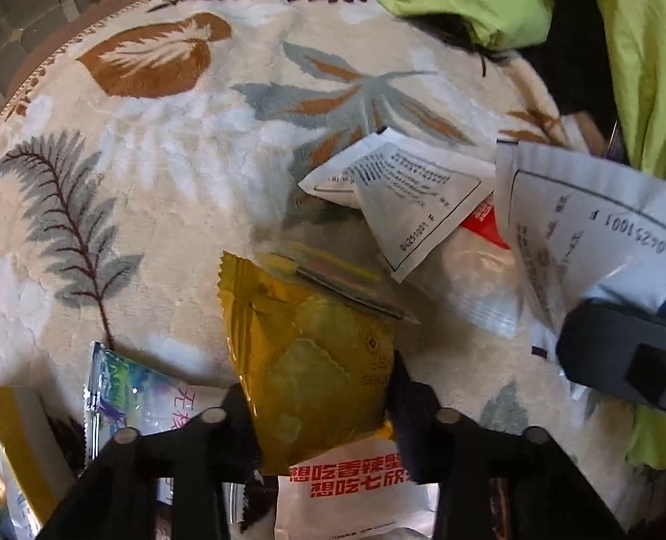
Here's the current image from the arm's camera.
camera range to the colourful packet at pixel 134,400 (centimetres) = 10.3
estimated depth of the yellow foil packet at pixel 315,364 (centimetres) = 8.8
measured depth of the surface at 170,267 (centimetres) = 12.9
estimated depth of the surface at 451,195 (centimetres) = 12.3
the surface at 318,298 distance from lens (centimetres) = 9.7
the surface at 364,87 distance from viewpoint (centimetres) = 17.5
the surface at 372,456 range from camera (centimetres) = 11.2
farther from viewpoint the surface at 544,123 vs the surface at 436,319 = surface at 544,123
